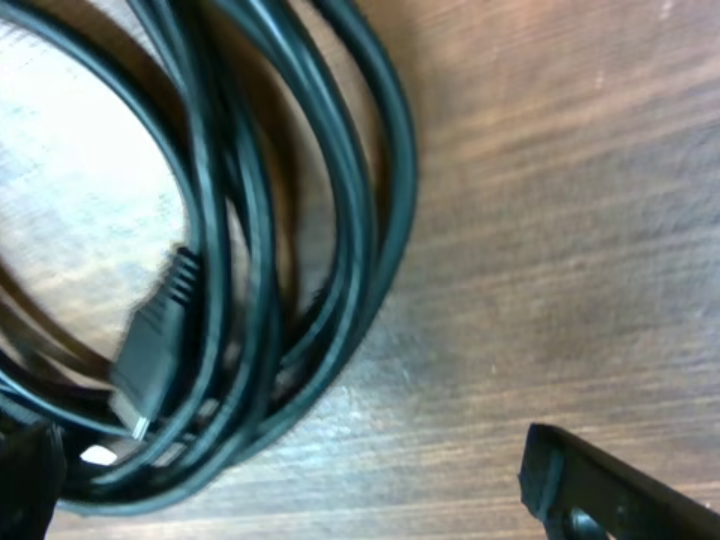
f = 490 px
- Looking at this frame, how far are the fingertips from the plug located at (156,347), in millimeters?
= 40
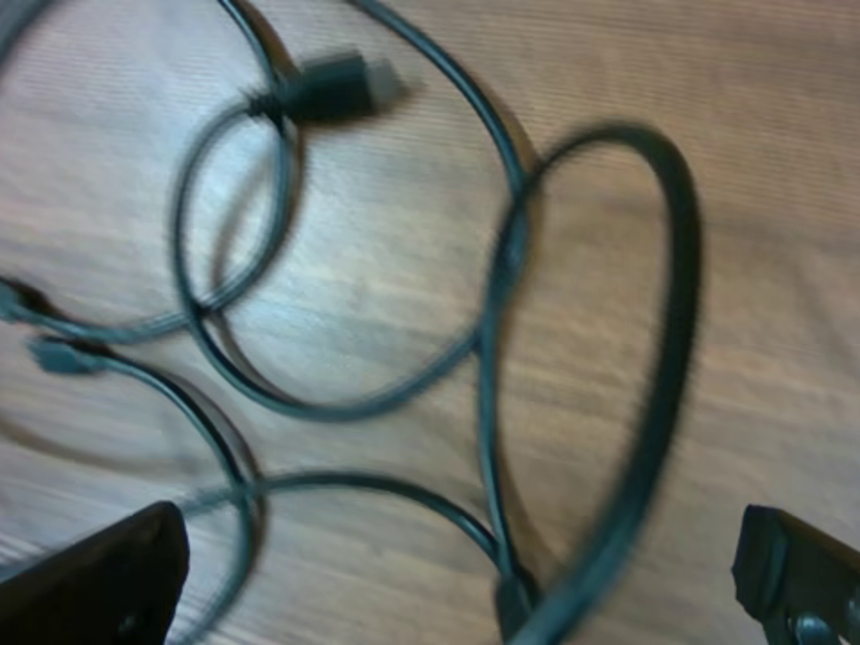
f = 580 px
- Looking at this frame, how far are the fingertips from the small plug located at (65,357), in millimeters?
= 200
